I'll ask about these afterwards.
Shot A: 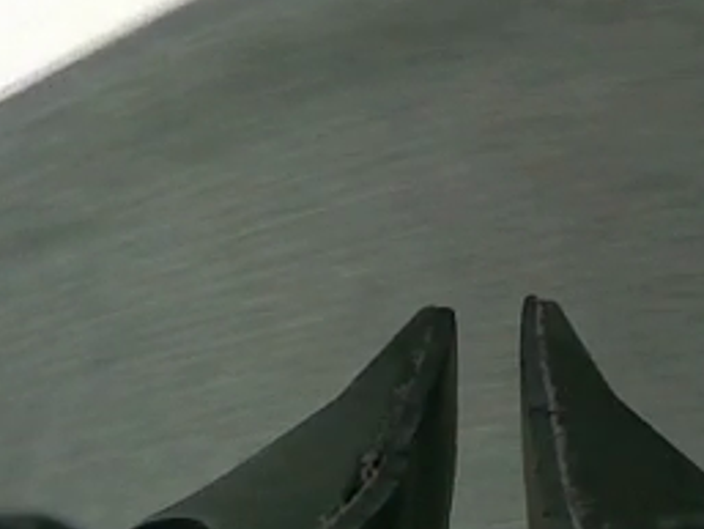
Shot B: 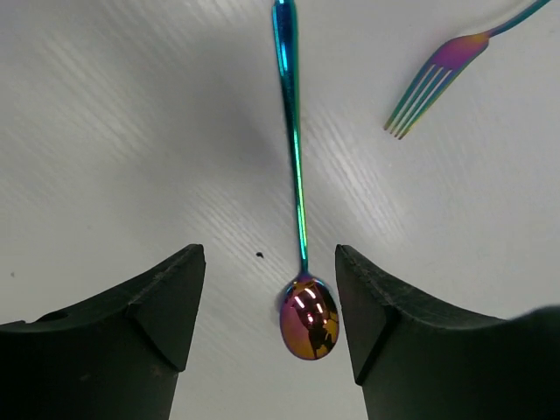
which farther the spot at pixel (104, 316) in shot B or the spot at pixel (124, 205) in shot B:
the spot at pixel (124, 205) in shot B
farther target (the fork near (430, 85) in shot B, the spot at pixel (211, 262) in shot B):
the spot at pixel (211, 262) in shot B
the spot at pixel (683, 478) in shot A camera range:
86 mm
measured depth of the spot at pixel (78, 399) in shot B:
64 mm
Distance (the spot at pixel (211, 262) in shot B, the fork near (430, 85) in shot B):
157 mm
